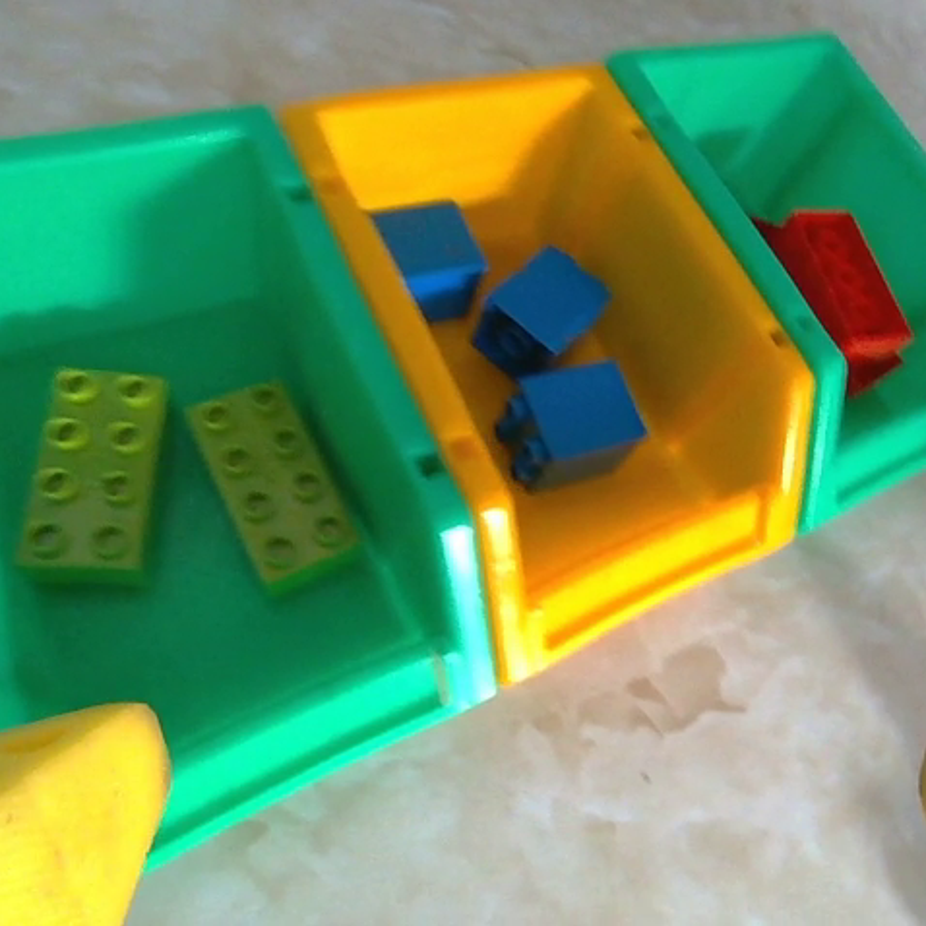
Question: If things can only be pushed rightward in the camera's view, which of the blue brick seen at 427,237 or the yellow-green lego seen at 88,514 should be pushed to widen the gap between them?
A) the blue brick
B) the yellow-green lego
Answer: A

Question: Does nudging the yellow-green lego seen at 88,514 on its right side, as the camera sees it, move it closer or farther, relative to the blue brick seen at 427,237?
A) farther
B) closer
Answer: A

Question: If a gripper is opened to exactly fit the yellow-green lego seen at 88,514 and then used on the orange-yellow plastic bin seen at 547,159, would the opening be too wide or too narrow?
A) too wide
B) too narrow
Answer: B

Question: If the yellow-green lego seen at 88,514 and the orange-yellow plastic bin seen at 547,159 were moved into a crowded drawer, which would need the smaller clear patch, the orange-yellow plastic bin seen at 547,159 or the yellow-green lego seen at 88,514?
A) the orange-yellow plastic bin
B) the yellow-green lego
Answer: B

